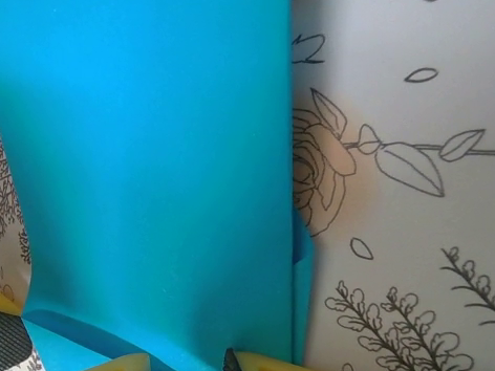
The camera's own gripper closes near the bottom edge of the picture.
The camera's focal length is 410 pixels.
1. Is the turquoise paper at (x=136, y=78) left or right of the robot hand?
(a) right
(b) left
b
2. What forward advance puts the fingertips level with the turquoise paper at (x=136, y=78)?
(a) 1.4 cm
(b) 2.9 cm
b
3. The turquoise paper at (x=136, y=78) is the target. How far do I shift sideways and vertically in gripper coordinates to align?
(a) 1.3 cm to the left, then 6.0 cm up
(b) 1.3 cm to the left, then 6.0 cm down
a
